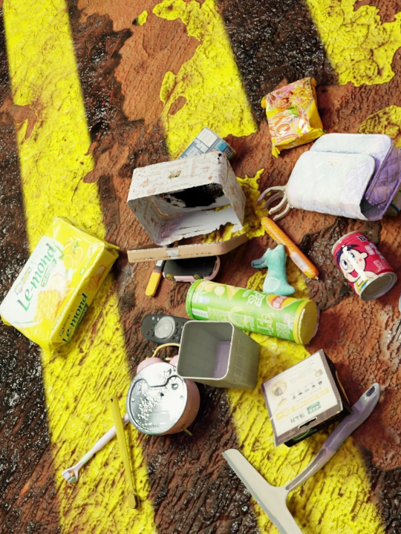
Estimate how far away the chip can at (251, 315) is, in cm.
110.2
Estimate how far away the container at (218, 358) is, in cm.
106.8
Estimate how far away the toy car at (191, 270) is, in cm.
120.0
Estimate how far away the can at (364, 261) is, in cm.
105.1
